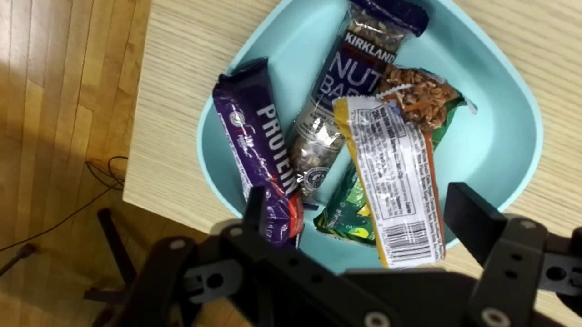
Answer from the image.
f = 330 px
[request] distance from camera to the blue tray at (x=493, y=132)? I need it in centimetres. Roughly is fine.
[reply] ~21 cm.
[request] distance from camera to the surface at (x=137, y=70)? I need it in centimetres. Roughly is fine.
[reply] ~100 cm.
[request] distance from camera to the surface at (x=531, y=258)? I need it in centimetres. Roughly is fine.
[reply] ~9 cm.
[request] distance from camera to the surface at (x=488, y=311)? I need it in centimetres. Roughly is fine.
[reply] ~7 cm.
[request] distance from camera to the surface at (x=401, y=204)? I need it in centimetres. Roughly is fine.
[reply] ~19 cm.
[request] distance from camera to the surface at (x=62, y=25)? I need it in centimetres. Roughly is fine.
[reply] ~98 cm.
